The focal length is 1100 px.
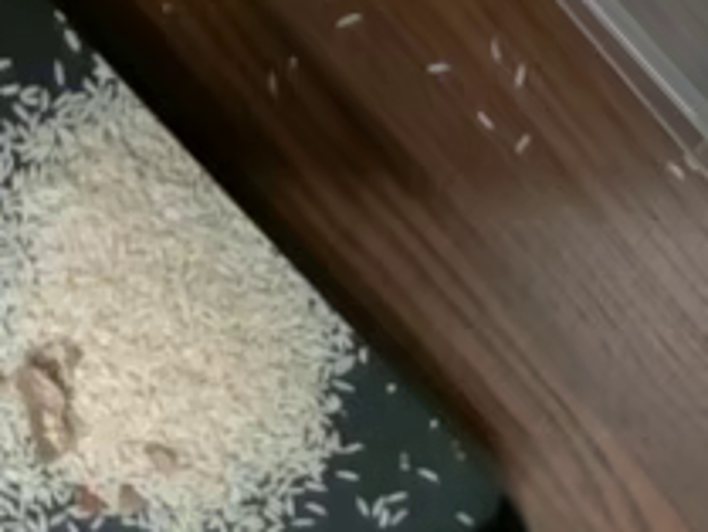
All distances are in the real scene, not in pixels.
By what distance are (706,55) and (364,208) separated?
0.108m

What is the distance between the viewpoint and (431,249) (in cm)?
32.4

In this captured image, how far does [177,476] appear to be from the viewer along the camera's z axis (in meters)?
0.346

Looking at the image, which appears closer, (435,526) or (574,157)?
(574,157)

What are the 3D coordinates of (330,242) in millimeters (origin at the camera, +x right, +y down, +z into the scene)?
(-6, -7, 329)

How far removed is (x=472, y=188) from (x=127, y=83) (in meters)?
0.105

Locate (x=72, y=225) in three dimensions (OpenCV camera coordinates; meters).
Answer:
(-0.081, -0.013, 0.337)

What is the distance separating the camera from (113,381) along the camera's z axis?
341mm

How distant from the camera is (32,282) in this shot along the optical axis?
343 millimetres

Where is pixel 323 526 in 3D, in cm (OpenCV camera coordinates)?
(-0.8, 7.9, 34.4)

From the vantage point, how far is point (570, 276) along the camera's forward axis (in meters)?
0.319

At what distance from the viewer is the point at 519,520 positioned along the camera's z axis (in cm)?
33.5

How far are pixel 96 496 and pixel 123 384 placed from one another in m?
0.038

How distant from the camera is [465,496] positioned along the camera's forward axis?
334 millimetres

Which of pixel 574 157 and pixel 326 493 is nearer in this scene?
pixel 574 157

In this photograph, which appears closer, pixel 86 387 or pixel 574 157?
pixel 574 157

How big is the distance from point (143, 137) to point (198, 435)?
0.296 feet

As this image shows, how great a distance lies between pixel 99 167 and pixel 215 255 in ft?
0.139

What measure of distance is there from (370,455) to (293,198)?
0.080 meters

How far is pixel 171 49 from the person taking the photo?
0.325 meters

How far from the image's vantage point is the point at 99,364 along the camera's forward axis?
13.43 inches
